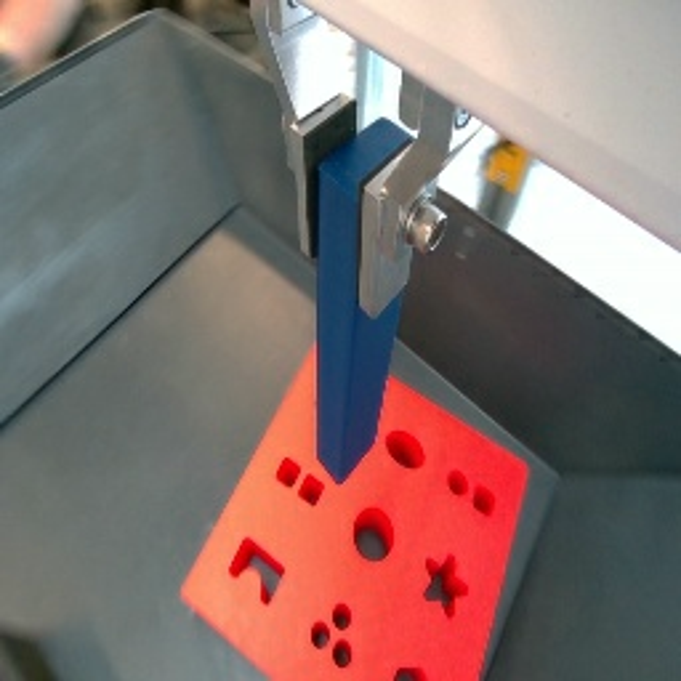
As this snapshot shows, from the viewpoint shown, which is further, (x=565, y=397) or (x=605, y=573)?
(x=565, y=397)

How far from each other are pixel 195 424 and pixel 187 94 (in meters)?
0.341

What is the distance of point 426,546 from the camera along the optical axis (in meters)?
0.358

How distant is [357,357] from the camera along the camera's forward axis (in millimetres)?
176

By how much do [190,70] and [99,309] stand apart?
0.873 ft

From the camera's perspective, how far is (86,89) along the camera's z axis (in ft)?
1.613

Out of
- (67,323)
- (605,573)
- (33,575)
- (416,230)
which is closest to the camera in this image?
(416,230)

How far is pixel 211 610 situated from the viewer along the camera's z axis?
13.07 inches

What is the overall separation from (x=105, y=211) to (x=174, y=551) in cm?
31.5

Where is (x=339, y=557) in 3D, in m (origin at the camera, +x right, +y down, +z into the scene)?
(0.005, 0.139, 0.353)

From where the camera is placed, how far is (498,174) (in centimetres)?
41.7

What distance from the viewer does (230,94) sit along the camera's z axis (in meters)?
0.530

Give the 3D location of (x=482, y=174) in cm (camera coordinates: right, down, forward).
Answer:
(16.1, -13.4, 44.3)

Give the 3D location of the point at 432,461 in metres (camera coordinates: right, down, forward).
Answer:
(0.094, 0.086, 0.392)

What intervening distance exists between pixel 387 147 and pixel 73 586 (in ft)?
1.380

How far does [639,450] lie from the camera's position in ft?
1.230

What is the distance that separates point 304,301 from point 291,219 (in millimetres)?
86

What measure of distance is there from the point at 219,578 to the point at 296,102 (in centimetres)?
30.9

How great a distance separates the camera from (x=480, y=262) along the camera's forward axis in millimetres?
409

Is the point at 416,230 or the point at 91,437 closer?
the point at 416,230

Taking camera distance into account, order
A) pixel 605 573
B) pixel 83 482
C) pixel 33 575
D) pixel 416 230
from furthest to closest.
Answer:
pixel 83 482 → pixel 33 575 → pixel 605 573 → pixel 416 230

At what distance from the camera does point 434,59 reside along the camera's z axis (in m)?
0.077
